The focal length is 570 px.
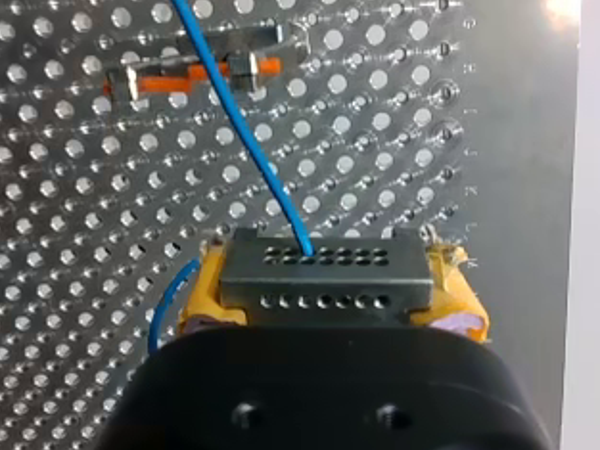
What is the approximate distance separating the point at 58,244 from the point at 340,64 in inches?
7.26

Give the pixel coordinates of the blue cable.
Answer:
[246,136]

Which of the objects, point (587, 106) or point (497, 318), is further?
point (497, 318)

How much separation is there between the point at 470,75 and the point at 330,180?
8.6 centimetres

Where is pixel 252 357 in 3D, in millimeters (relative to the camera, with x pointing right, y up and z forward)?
(-7, -19, 82)

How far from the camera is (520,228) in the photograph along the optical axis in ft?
0.964

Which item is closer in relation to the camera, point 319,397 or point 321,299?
point 319,397

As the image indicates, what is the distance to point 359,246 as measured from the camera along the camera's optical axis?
0.126 m

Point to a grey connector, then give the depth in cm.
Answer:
(323, 276), 11.5 cm

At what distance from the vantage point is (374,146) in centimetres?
28.8

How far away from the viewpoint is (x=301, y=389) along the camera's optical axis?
2.99 inches

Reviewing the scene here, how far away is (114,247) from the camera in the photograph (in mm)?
324

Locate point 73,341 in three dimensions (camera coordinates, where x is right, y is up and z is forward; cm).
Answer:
(-13.5, -7.0, 34.9)

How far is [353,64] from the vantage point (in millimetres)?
276

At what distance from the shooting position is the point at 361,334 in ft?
0.282

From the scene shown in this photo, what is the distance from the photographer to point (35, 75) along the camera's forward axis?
29.6 cm

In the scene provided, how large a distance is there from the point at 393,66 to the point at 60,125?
0.173m

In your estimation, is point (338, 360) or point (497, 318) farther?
point (497, 318)

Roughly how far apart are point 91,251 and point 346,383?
0.279 m
